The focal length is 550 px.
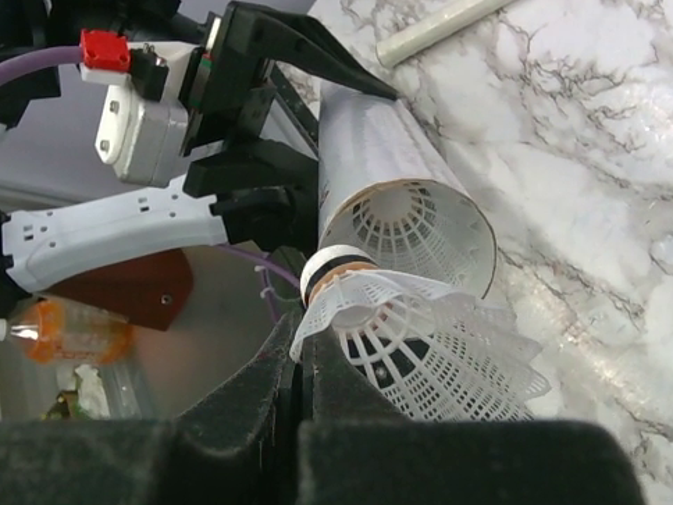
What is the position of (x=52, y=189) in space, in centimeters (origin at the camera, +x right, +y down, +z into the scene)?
(-40.3, -8.9, 76.3)

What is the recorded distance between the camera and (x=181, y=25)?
0.32 m

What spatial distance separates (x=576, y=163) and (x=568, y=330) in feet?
0.44

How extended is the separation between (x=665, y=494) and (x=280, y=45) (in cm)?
38.0

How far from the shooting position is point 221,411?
0.264 ft

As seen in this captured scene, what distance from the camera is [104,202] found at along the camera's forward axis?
19.95 inches

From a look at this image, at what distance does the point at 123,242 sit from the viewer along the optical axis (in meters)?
0.50

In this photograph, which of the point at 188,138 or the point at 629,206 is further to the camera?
the point at 629,206

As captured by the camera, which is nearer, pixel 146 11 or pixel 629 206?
pixel 146 11

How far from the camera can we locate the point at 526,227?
1.513ft

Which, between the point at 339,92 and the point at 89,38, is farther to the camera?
the point at 339,92

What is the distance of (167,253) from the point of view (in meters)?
0.79

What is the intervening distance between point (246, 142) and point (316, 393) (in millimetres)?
301

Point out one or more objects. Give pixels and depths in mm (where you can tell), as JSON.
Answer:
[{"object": "white shuttlecock", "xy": [437, 345]}, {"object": "white racket handle", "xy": [472, 7], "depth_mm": 503}]

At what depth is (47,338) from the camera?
788 mm

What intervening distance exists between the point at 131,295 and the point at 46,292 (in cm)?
10.5

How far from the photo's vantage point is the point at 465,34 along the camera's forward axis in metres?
0.53

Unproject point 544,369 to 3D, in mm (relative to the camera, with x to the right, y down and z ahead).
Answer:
(165, 93, 434)
